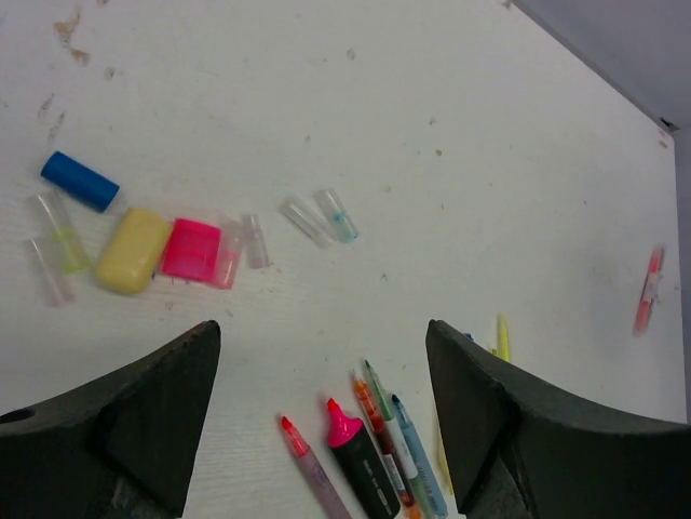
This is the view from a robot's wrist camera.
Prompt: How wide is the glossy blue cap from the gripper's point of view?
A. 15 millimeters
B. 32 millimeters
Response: A

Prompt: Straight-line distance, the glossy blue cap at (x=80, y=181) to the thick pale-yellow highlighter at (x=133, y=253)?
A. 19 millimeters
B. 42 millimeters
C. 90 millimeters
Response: B

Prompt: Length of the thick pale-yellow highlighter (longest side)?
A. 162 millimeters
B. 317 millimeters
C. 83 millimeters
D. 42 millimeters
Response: D

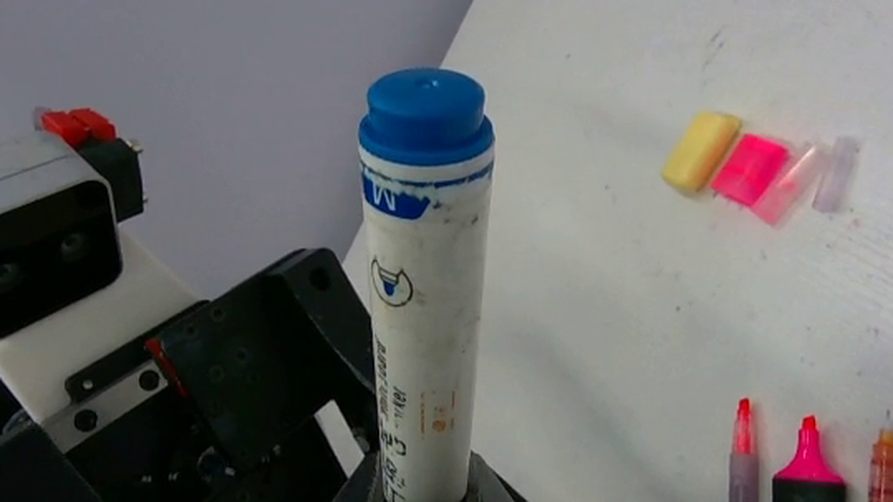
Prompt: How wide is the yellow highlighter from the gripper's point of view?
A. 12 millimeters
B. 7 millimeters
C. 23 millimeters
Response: C

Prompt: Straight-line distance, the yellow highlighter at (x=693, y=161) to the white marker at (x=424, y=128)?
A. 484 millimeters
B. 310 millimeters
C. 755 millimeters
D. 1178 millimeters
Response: B

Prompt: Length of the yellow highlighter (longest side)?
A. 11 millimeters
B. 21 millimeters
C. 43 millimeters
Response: C

